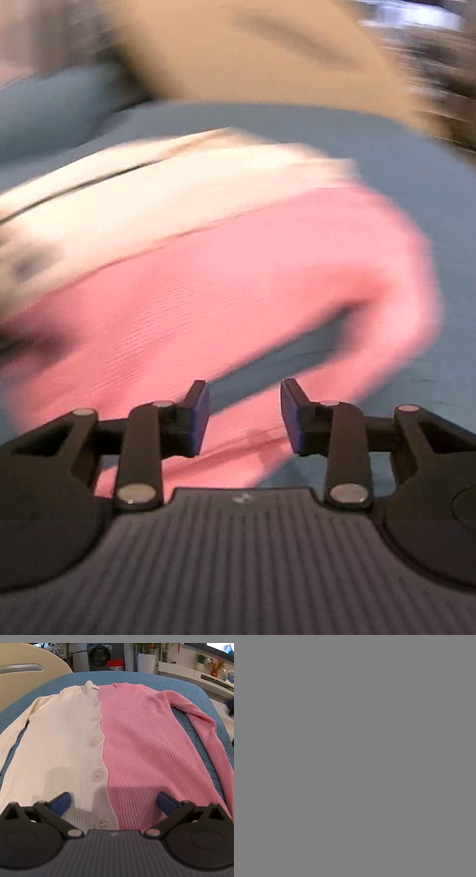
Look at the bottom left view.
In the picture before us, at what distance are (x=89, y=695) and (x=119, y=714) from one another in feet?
0.552

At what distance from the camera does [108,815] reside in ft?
0.449

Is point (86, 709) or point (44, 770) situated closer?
point (44, 770)

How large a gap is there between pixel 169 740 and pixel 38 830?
0.217m

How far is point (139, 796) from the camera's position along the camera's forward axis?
5.92 inches

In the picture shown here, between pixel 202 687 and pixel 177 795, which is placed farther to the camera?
pixel 202 687

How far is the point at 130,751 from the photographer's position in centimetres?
20.0

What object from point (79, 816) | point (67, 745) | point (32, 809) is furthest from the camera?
point (67, 745)

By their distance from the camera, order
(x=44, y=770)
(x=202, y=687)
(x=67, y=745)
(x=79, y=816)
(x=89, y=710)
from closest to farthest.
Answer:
(x=79, y=816), (x=44, y=770), (x=67, y=745), (x=89, y=710), (x=202, y=687)

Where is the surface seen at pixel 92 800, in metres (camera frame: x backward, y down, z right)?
(-0.149, 0.047, -0.029)

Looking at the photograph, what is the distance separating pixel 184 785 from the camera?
155 mm

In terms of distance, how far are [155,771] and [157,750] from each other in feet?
0.114

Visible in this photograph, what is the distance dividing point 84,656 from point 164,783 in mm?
3085

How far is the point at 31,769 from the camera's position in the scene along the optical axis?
18.3cm

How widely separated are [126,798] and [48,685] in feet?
2.629

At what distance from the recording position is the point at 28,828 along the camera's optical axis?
0.176ft

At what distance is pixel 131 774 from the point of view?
171 millimetres

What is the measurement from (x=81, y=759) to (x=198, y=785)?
16.9 cm

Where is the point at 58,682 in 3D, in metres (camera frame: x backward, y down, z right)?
(-0.628, -0.454, -0.336)

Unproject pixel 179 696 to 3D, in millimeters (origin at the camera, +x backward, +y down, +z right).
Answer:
(-315, -179, 174)

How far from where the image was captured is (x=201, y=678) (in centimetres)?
156.4

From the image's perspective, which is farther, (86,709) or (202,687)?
(202,687)

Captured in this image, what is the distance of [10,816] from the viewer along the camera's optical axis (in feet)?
0.207
